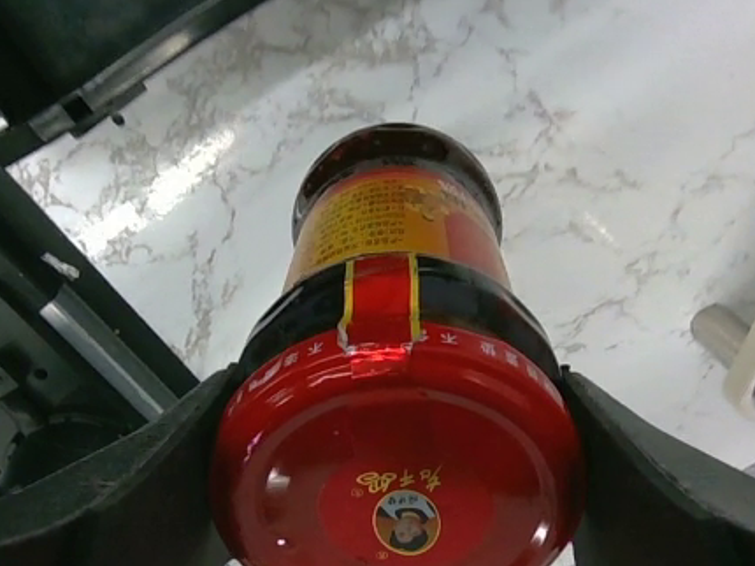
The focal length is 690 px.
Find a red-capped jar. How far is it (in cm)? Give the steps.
Pixel: (395, 484)
Edges: (253, 333), (573, 427)
Size in the image = √((573 - 253)² + (427 - 333)²) = 334 px
Real size ≈ 5.8 cm
Distance from the camera = focal length · real size / size in the image = 690 · 5.8 / 334 = 12.0 cm
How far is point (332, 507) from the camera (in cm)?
11.7
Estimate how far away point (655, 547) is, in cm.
8.4
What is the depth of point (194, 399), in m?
0.125
